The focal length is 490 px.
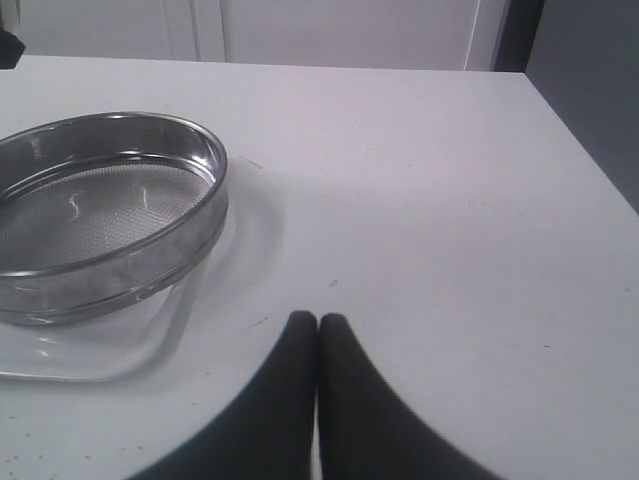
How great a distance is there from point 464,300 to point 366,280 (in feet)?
0.232

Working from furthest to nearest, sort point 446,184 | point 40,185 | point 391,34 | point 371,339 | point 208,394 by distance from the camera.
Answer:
1. point 391,34
2. point 446,184
3. point 40,185
4. point 371,339
5. point 208,394

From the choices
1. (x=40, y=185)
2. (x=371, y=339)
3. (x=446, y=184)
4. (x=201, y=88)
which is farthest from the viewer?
(x=201, y=88)

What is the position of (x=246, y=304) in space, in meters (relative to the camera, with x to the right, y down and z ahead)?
(-0.051, 0.060, 0.346)

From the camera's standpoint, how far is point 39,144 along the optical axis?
16.54 inches

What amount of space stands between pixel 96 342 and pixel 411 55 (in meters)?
0.719

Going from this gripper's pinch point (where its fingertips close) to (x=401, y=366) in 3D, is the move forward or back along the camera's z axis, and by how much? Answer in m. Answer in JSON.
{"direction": "forward", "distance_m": 0.186}

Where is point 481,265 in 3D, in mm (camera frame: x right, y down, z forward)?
(126, 36, 382)

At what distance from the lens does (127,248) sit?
30.1 centimetres

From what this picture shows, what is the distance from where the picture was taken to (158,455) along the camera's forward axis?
26.0 centimetres

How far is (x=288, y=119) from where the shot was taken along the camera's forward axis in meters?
0.584

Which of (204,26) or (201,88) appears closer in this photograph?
(201,88)

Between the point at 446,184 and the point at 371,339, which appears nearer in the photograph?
the point at 371,339

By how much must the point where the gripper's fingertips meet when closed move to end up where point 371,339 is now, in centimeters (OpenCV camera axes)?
(3.6, 4.7, 20.2)

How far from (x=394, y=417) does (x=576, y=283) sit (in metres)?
0.344

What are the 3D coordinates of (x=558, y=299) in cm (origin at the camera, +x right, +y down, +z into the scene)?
(17.1, 5.7, 35.4)

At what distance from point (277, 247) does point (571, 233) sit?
0.809ft

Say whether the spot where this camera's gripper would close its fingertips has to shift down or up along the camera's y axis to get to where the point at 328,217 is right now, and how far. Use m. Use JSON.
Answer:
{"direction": "up", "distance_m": 0.033}

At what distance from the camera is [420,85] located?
2.219ft

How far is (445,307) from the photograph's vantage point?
34.6cm

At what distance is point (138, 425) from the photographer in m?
0.273

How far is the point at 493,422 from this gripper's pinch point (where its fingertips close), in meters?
0.203

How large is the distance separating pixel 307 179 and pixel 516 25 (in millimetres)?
544

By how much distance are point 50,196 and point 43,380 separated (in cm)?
18.3

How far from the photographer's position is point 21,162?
412 millimetres

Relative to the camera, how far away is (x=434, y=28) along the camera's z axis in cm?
82.9
